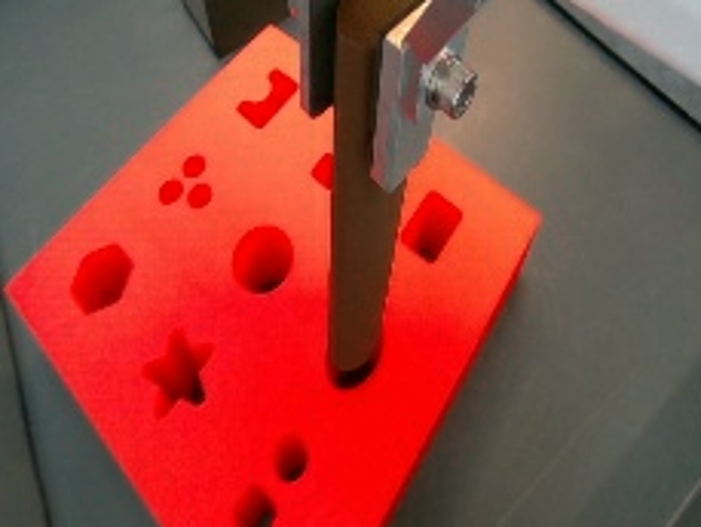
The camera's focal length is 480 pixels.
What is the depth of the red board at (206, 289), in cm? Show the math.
Physical size ≈ 23.2 cm
Endpoints: (86, 206), (426, 441)
Size in the image = √((426 - 86)² + (441 - 206)²) = 413 px
Depth = focal length × physical size / size in the image = 480 × 23.2 / 413 = 27.0 cm
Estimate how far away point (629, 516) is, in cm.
25.8
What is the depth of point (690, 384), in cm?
28.7
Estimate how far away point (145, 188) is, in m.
0.311
